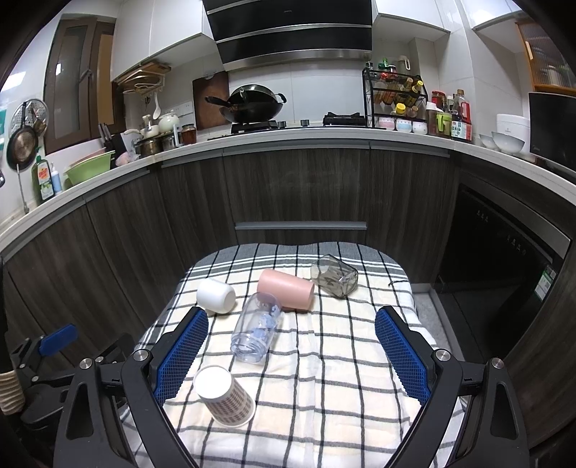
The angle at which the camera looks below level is 26 deg.
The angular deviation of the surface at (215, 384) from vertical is 85 deg.
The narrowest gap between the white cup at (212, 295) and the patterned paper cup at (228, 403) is 183 millimetres.
